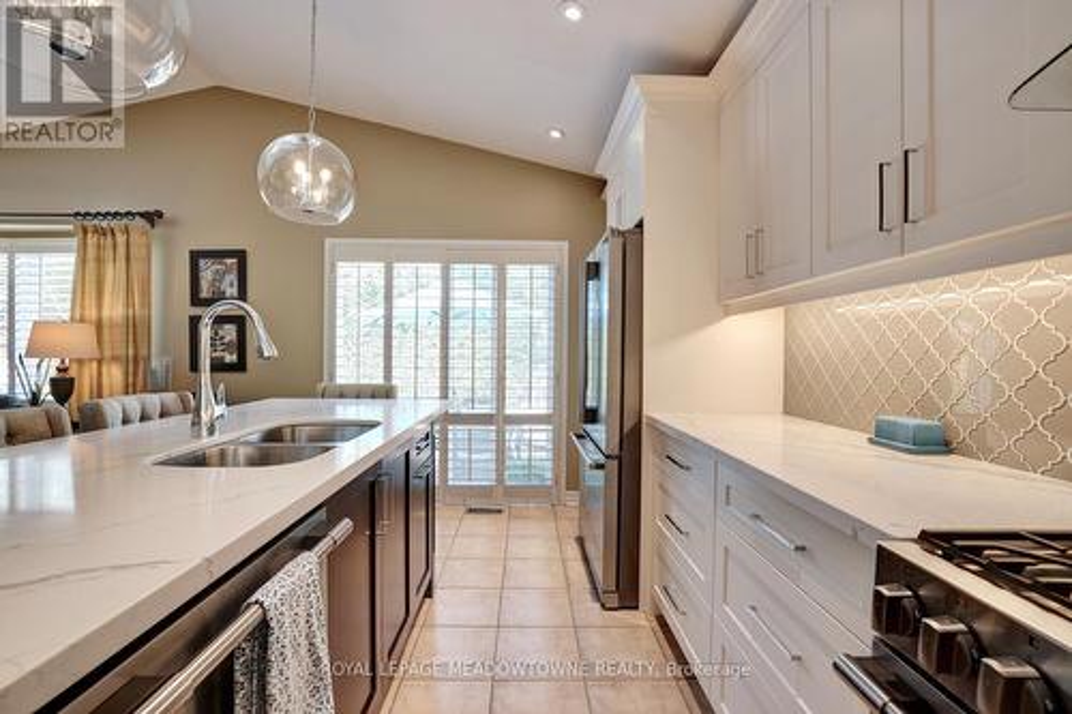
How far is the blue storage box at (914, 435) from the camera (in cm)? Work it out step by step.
Endpoints: (868, 438), (951, 449)
True span ≈ 23.3 cm
Span in pixels = √((951 − 868)² + (449 − 438)²) = 84 px
Focal length ≈ 580 px
Distance from the camera = focal length × true span ÷ span in pixels = 580 × 23.3 ÷ 84 = 160.9 cm
